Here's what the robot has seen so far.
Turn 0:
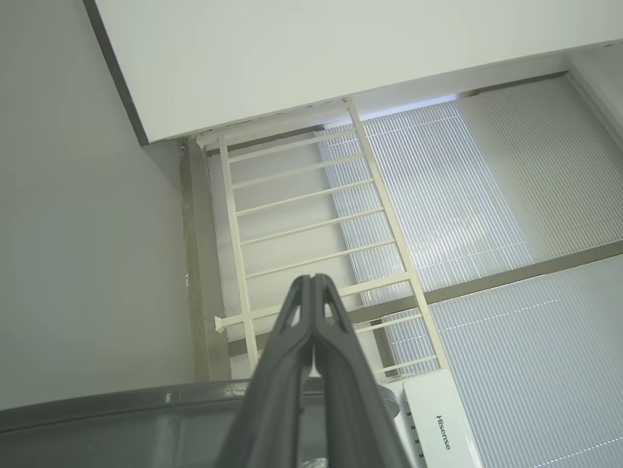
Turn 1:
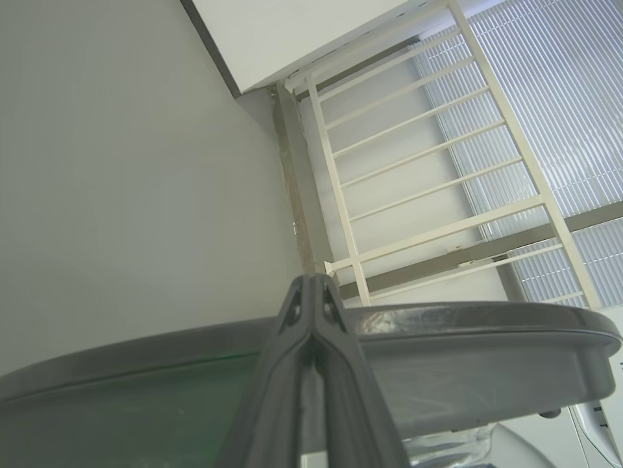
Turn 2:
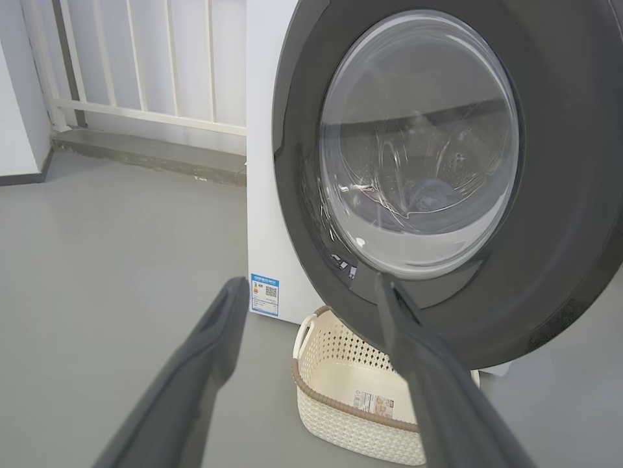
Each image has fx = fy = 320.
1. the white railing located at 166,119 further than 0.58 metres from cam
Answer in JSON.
{"value": true}
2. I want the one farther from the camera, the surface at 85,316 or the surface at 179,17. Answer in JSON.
{"value": "surface at 179,17"}
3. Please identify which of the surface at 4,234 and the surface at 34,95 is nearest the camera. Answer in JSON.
{"value": "surface at 4,234"}
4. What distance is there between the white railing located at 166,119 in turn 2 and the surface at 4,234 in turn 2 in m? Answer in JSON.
{"value_m": 0.72}
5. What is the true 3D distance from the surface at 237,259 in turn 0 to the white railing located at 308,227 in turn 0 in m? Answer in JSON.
{"value_m": 0.35}
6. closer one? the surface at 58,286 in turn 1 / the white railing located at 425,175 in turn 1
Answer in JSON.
{"value": "surface at 58,286 in turn 1"}
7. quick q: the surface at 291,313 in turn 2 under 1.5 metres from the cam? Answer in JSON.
{"value": true}
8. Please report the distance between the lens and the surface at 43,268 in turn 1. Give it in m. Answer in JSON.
{"value_m": 0.51}
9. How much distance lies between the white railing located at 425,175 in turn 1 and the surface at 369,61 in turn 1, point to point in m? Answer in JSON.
{"value_m": 0.66}
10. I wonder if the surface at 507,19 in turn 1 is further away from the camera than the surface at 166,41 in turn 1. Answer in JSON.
{"value": true}
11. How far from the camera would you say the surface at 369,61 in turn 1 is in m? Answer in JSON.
{"value_m": 1.48}
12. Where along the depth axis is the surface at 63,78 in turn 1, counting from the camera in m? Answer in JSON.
{"value_m": 0.66}
